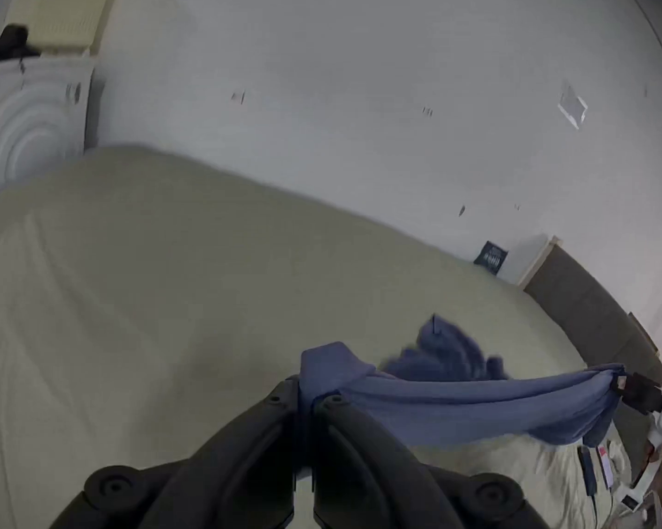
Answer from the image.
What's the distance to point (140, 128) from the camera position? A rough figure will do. 76 centimeters.
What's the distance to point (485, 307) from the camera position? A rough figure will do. 73 centimeters.
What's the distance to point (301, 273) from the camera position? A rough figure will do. 48 centimeters.
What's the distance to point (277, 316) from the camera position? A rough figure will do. 36 centimeters.
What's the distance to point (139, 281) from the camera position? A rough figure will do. 30 centimeters.
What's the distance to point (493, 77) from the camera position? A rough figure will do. 73 centimeters.
